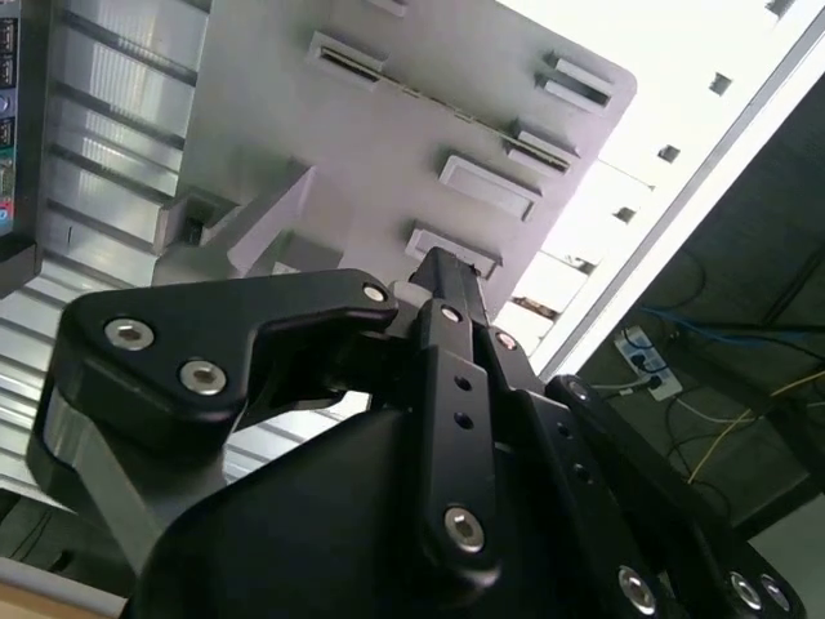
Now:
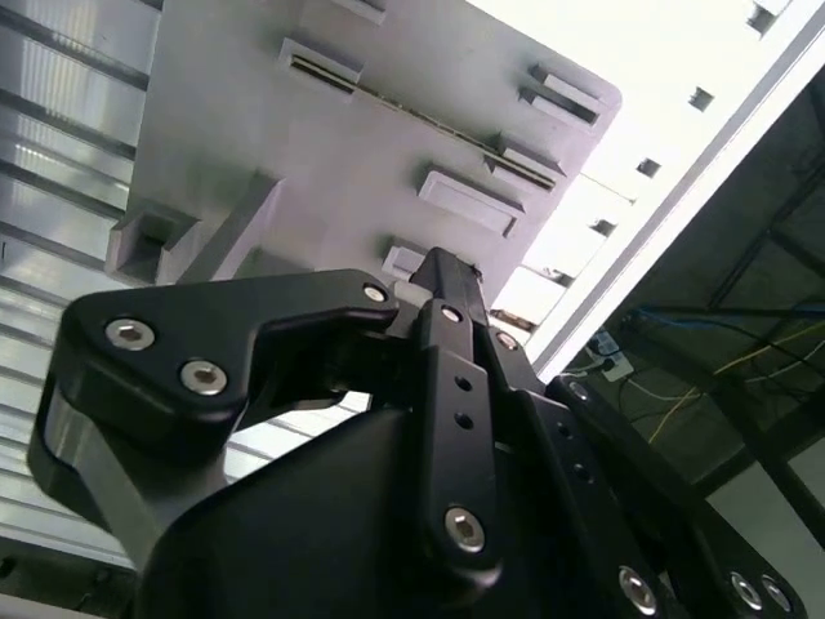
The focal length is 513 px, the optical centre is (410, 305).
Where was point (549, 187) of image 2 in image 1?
[564, 169]
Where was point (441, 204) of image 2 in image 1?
[461, 188]
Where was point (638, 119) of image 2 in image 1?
[655, 104]
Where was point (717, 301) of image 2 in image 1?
[772, 316]
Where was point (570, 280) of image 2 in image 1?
[592, 268]
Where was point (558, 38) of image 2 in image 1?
[573, 26]
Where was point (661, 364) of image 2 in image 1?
[712, 383]
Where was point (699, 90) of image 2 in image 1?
[718, 76]
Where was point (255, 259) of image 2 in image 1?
[288, 242]
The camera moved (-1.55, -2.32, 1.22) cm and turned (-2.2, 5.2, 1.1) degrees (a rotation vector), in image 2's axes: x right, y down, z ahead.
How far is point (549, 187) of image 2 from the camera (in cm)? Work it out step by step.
Same point in image 1: (564, 169)
Lens distortion: small
Without the rotation = (564, 169) rotated by (2.2, -5.2, -1.1) degrees = (513, 149)
Disparity in y = 149 - 187 = -38 px
Pixels from centre = 149 - 305 = -156 px
Depth = (focal length · move down - pixels from centre · move ahead) / disparity = (513 · (-2.32) - (-156) · 1.22) / (-38) = (-1190.16 - (-190.32)) / (-38) = -999.84 / (-38) = 26.3 cm
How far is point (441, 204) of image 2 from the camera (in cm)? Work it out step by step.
Same point in image 1: (461, 188)
Lens distortion: small
Without the rotation = (461, 188) rotated by (2.2, -5.2, -1.1) degrees = (412, 167)
Disparity in y = 167 - 204 = -37 px
Pixels from centre = 167 - 305 = -138 px
Depth = (focal length · move down - pixels from centre · move ahead) / disparity = (513 · (-2.32) - (-138) · 1.22) / (-37) = (-1190.16 - (-168.36)) / (-37) = -1021.8 / (-37) = 27.6 cm
